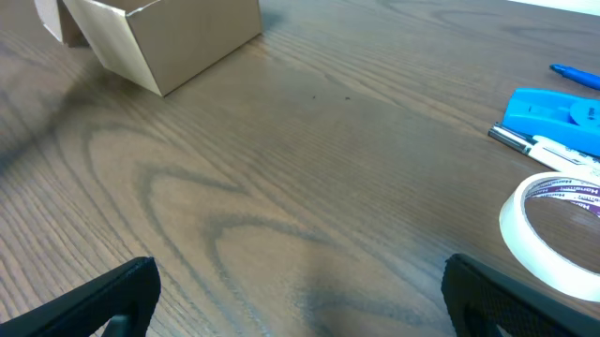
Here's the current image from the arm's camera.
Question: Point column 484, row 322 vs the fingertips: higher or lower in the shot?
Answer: lower

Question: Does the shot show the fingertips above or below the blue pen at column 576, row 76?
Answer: below

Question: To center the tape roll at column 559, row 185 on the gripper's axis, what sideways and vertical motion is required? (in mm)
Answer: right: 206, down: 41

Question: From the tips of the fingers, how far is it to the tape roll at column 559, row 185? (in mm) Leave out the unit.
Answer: 252

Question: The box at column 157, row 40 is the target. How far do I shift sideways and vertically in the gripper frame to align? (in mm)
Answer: left: 153, up: 60

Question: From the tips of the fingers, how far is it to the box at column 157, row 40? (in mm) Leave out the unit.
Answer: 324

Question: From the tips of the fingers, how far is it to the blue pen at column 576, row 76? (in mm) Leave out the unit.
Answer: 421

